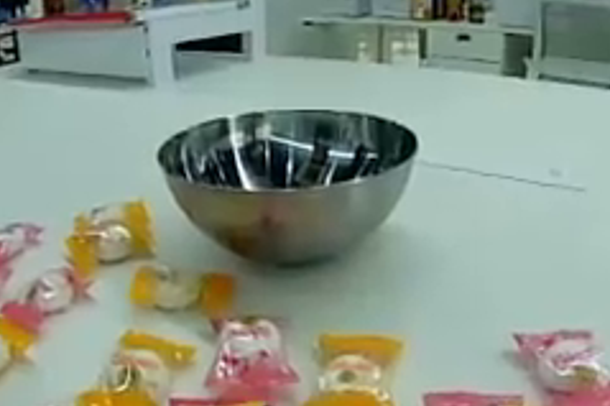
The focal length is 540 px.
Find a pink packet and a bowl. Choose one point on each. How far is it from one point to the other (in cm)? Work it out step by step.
Pink packet: pixel (562, 356), depth: about 27.5 cm
Bowl: pixel (289, 213), depth: about 33.0 cm
Gap in the image plane: about 17.6 cm
Depth gap = 33.0 - 27.5 = 5.5 cm
Total distance = sqrt(gap in the image plane^2 + depth gap^2) = sqrt(17.6^2 + 5.5^2) = 18.4 cm
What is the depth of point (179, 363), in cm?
28.6
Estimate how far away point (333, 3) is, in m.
3.021
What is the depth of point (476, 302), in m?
0.358
